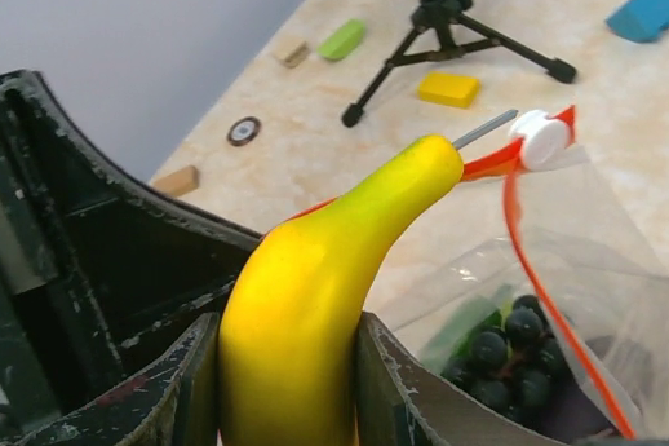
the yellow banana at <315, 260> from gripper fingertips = 32 millimeters
